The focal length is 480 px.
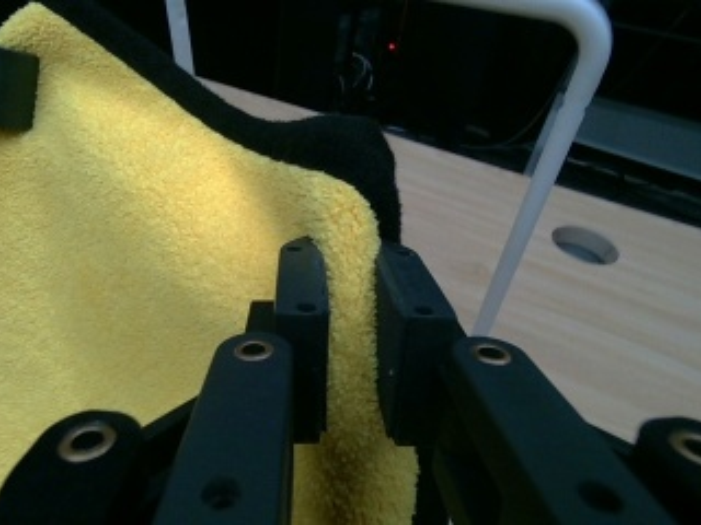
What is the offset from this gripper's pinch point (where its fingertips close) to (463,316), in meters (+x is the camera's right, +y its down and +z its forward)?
(0.072, 0.028, 0.197)

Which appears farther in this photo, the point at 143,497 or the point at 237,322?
the point at 237,322

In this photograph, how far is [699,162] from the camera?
4.661ft

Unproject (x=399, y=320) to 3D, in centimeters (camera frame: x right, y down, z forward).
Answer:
(0.8, 0.9, 7.8)

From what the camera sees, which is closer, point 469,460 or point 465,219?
point 469,460

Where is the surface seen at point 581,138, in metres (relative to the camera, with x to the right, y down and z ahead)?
(0.710, -0.383, 1.539)

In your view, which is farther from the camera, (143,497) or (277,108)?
(277,108)

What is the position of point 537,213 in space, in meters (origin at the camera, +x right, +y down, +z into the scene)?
(0.067, -0.018, 0.178)

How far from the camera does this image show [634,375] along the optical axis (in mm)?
291

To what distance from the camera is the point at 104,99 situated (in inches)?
5.41

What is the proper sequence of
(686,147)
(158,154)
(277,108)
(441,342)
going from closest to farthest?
1. (441,342)
2. (158,154)
3. (277,108)
4. (686,147)

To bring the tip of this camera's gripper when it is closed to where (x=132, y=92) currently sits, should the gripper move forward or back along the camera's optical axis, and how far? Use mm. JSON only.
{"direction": "forward", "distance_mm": 24}

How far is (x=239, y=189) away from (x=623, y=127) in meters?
1.624

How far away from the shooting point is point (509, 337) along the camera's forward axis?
0.301 metres

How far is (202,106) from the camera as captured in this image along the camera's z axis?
13.0cm

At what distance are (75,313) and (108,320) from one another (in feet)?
0.044

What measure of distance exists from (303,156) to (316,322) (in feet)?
0.146

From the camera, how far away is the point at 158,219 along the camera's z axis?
125mm

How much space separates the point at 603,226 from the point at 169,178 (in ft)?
1.276

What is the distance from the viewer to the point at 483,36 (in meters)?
1.417

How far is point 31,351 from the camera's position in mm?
131

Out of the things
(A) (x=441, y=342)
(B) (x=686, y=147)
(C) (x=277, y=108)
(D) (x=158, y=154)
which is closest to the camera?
(A) (x=441, y=342)

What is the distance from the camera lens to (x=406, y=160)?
0.465 m

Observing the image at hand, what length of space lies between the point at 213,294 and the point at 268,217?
2.4cm

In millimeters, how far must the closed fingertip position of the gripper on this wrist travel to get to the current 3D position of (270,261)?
18

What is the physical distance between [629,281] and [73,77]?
369 mm

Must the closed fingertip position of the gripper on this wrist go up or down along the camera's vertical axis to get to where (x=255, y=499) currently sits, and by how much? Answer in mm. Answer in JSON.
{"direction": "down", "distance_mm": 17}
